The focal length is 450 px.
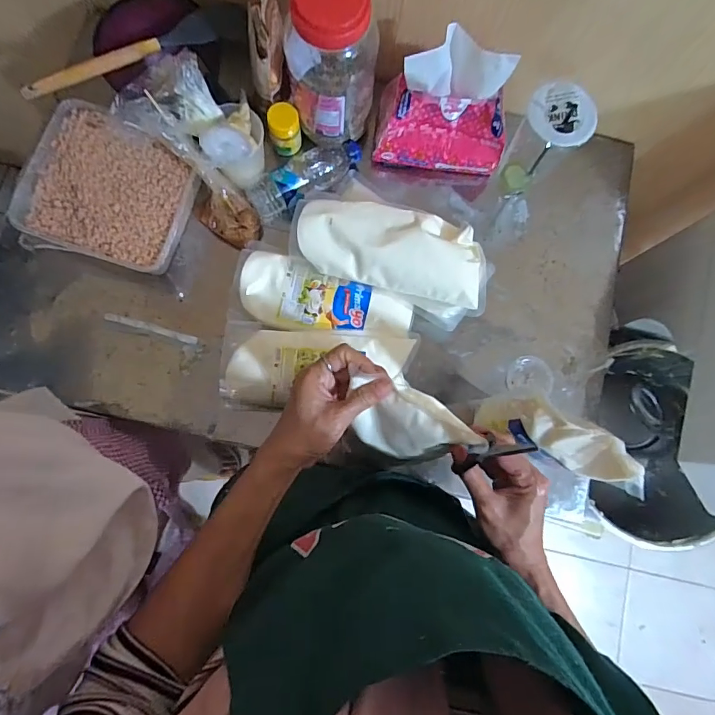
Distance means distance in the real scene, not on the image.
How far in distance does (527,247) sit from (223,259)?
0.466 metres

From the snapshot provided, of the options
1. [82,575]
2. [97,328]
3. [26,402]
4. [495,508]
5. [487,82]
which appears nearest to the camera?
[82,575]

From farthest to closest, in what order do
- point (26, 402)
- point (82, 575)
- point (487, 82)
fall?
point (487, 82) > point (26, 402) > point (82, 575)

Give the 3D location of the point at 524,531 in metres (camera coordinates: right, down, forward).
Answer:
(0.145, 0.151, 0.390)

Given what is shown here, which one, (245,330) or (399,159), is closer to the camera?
(245,330)

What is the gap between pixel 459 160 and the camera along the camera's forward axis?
26.45 inches

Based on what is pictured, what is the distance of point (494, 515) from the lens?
1.277 feet

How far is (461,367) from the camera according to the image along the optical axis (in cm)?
66.3

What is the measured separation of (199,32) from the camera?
60.4cm

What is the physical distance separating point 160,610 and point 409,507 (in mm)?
206

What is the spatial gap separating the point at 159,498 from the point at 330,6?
62.0cm

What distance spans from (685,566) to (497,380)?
1162 mm

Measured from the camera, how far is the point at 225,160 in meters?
0.562

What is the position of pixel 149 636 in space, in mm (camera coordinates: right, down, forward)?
(-145, 194, 312)

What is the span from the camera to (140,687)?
0.295 metres

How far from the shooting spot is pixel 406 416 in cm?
40.4

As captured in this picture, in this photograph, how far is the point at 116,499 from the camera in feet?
0.977

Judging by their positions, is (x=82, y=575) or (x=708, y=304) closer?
(x=82, y=575)

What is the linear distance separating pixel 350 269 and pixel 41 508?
16.65 inches

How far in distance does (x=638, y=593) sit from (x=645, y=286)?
0.937m

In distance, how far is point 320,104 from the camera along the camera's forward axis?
0.581m

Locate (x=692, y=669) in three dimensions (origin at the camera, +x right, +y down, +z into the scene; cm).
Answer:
(94.3, 87.7, 126.4)

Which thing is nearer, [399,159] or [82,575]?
[82,575]
